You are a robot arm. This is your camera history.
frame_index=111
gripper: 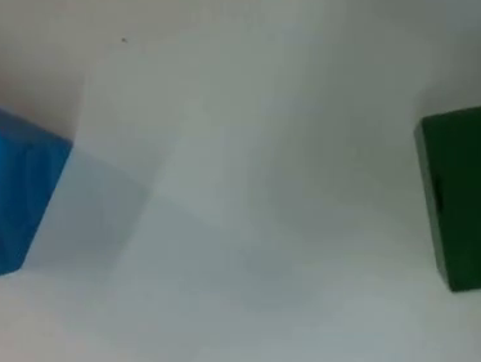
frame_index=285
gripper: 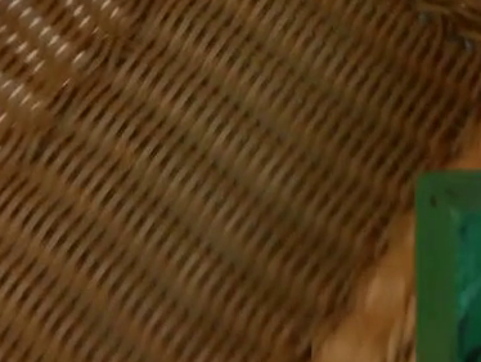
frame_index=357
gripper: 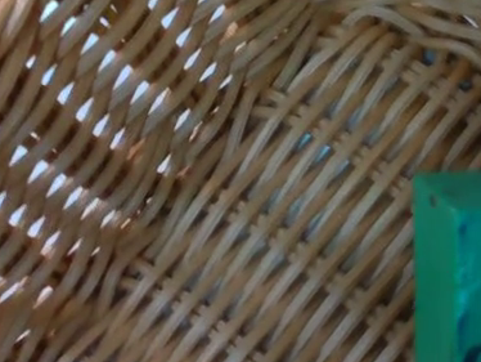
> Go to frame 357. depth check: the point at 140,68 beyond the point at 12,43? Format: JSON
{"answer": true}
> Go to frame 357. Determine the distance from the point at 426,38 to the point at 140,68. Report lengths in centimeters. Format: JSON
{"answer_cm": 6.1}
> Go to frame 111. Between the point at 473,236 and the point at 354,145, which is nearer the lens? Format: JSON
{"answer": "point at 473,236"}
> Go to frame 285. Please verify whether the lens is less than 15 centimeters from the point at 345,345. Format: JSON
{"answer": false}
